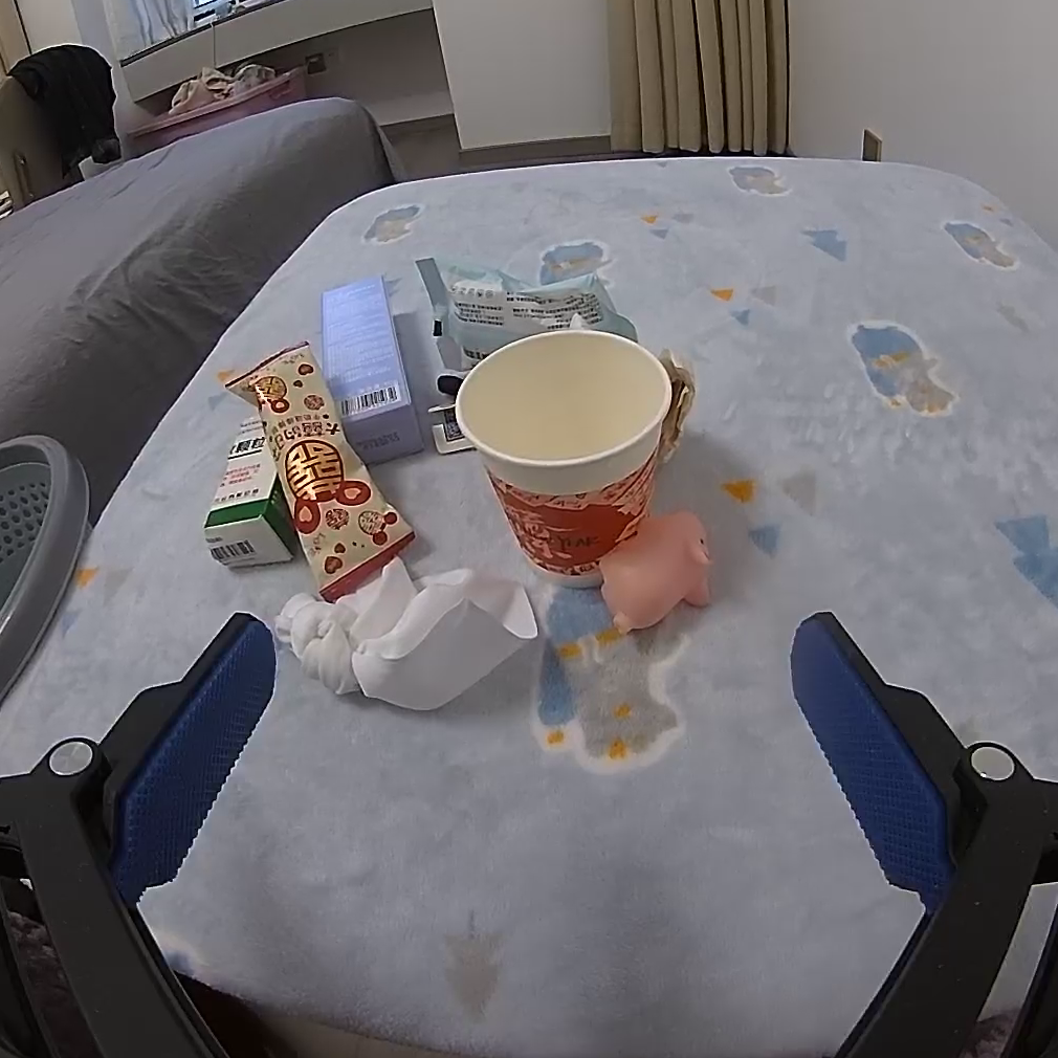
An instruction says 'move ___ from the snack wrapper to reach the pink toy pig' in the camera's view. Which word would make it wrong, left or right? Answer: left
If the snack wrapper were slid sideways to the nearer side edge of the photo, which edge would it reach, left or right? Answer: left
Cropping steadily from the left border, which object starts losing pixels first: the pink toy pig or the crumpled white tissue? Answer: the crumpled white tissue
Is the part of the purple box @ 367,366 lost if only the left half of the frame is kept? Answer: no
